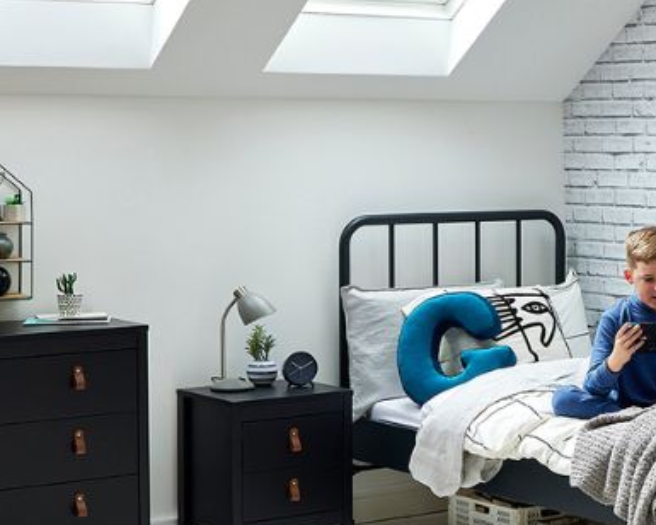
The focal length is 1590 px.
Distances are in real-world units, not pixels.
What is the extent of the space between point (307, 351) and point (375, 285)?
1.10 feet

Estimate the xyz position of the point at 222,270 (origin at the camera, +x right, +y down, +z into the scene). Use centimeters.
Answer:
(-33, 2, 495)

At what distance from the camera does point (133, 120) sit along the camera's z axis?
15.6 ft

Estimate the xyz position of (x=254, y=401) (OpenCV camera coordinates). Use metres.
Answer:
(-0.21, 0.40, 4.56)

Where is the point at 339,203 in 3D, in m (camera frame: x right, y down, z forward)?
(0.04, -0.19, 5.19)

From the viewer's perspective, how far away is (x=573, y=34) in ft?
17.3

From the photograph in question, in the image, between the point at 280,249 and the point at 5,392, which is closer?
the point at 5,392

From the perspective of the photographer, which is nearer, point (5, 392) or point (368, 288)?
point (5, 392)

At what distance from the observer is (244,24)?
15.1 ft

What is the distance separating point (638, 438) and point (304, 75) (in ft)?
5.61

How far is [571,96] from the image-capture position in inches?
220

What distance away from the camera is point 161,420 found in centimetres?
485

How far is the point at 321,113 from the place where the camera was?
5132 mm

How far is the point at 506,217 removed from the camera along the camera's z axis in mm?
5411

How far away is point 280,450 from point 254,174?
91 centimetres

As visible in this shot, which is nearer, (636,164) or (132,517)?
(132,517)

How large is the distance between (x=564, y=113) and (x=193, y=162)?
4.83ft

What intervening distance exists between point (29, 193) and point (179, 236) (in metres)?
0.50

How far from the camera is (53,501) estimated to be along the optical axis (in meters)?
4.29

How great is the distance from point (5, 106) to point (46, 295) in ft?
1.84

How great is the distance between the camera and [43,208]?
4629 mm
